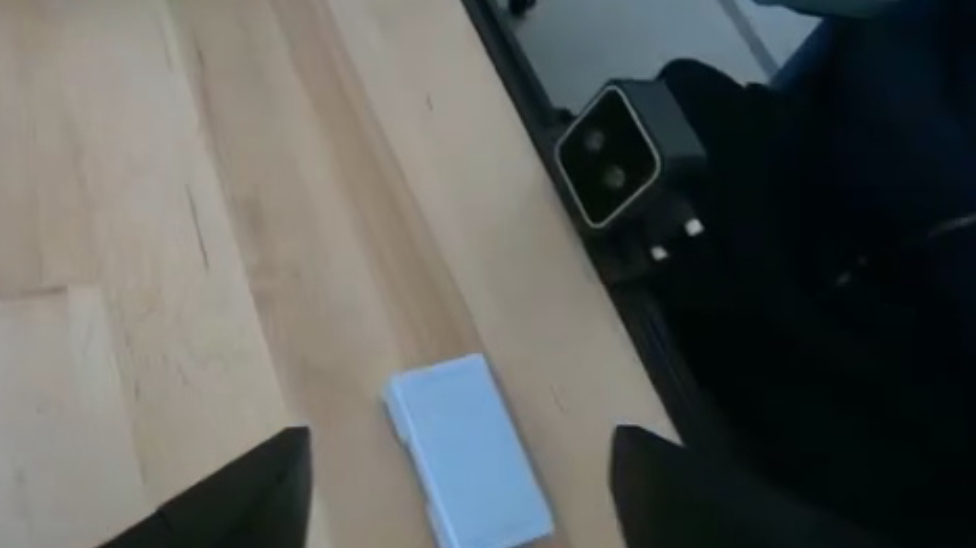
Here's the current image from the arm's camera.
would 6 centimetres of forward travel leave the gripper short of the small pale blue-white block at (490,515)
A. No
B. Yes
B. Yes
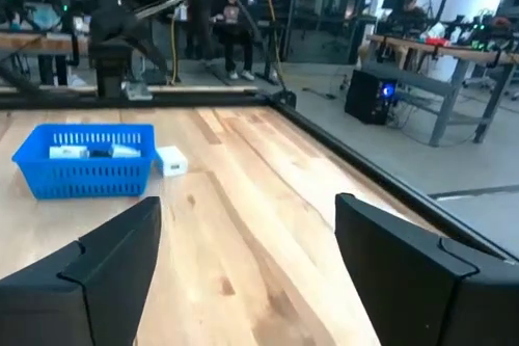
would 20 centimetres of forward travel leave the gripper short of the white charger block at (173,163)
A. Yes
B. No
A. Yes
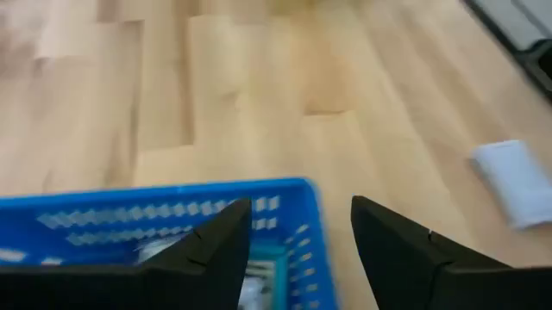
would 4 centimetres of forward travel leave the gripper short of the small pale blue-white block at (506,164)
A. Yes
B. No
A. Yes
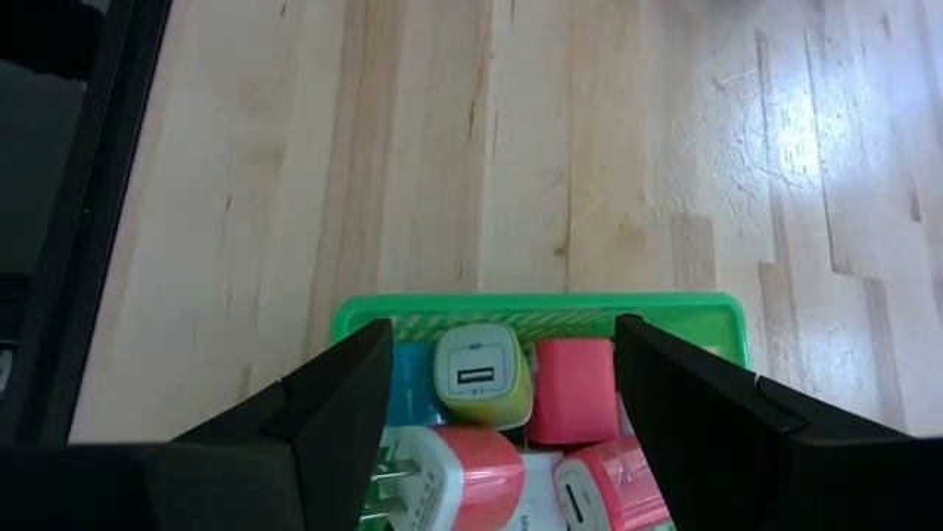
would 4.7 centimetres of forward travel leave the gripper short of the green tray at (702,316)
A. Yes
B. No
A. Yes
